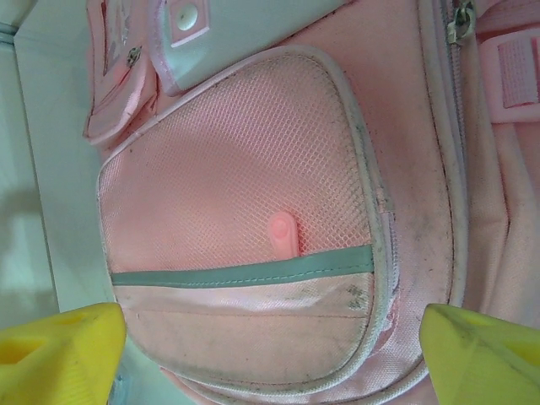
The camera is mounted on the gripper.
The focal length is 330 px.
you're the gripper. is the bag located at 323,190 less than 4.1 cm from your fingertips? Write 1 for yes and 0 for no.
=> 0
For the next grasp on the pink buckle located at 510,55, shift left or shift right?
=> right
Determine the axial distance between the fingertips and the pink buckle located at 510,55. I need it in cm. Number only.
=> 6.5
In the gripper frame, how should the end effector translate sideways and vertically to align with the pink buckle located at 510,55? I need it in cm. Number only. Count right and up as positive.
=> (8.8, 6.7)
